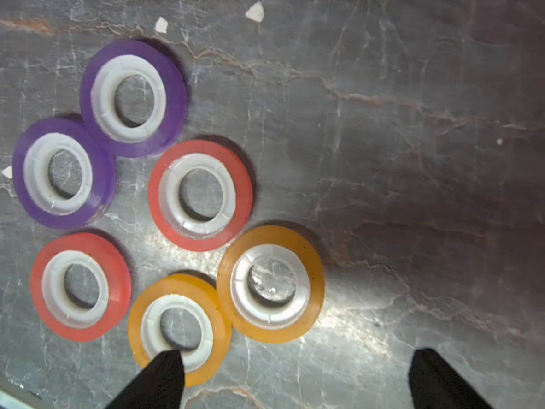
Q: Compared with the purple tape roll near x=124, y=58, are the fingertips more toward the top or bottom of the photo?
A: The fingertips are closer to the bottom edge than the purple tape roll near x=124, y=58.
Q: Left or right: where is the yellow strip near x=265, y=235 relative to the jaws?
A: I'd say left.
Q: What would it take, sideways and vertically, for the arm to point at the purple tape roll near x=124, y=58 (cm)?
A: Adjust 8.4 centimeters to the left and 7.4 centimeters up.
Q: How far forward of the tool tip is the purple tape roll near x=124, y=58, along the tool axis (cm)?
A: 10.1 centimeters along the approach axis.
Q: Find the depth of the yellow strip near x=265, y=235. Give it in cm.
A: 15.7 centimeters, roughly.
